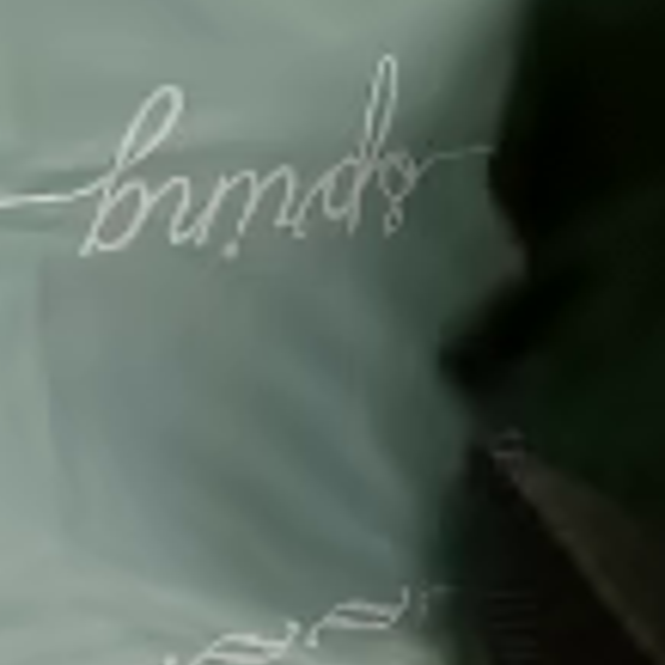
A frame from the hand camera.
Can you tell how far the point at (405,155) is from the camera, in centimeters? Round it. 38 centimeters
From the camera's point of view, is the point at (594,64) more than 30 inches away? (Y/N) N
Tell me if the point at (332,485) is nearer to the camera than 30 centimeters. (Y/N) N
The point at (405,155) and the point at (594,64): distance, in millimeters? 55 millimeters
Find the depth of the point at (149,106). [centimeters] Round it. 33 centimeters
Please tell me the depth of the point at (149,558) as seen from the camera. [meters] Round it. 0.34 meters
